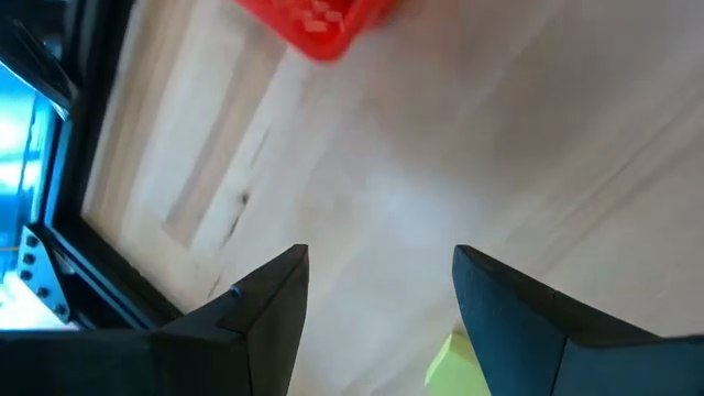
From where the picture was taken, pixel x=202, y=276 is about 24 centimeters away.
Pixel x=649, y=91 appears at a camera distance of 12 centimeters.
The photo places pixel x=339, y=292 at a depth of 20 centimeters.
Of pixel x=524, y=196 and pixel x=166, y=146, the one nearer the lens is pixel x=524, y=196.
